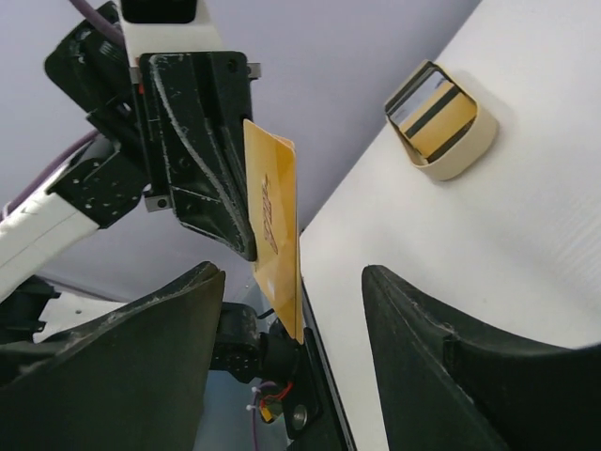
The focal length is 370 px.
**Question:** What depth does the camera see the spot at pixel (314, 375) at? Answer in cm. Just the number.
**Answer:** 48.5

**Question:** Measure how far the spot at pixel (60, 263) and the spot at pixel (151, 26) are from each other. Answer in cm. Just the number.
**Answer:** 66.9

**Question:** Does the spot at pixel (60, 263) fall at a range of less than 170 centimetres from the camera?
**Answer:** Yes.

